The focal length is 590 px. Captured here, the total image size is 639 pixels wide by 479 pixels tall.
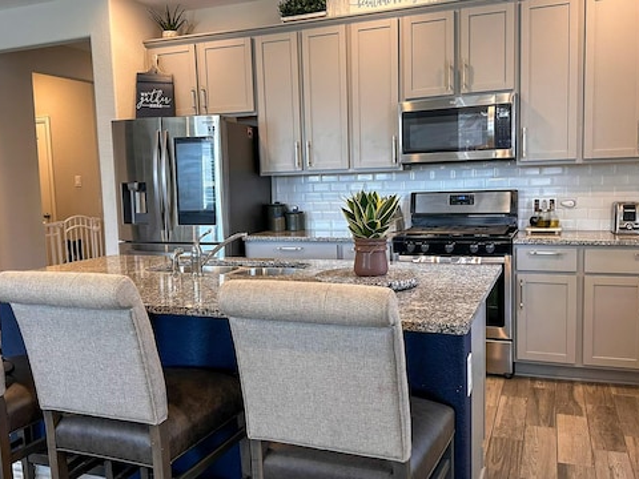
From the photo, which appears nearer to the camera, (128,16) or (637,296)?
(637,296)

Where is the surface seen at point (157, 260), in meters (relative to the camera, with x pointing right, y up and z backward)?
(-0.85, -0.11, -3.09)

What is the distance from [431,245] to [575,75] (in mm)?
1376

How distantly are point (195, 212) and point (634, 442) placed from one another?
3035 mm

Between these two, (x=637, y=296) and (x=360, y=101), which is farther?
(x=360, y=101)

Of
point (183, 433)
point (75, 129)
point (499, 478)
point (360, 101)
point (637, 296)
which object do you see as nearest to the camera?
point (183, 433)

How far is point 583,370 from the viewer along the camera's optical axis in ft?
12.0

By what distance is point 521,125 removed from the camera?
3821 millimetres

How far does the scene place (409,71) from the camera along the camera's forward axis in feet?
13.3

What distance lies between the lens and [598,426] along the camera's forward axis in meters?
3.02

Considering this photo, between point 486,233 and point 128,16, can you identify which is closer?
point 486,233

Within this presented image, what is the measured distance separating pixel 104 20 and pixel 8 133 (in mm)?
1789

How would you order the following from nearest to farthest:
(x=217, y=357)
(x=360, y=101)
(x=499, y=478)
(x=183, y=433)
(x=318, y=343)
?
(x=318, y=343) < (x=183, y=433) < (x=217, y=357) < (x=499, y=478) < (x=360, y=101)

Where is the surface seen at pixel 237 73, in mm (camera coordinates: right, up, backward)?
(-623, 1261, -4488)

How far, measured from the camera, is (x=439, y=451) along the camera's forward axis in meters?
1.59

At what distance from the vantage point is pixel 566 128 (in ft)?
12.3

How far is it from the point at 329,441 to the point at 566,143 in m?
3.00

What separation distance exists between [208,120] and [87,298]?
278cm

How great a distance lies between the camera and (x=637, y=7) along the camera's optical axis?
3.51m

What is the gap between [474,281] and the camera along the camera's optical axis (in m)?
2.12

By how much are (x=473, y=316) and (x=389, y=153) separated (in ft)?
8.85

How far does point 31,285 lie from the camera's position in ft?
5.18

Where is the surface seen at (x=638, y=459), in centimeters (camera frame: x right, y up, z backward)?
(143, -99, -266)
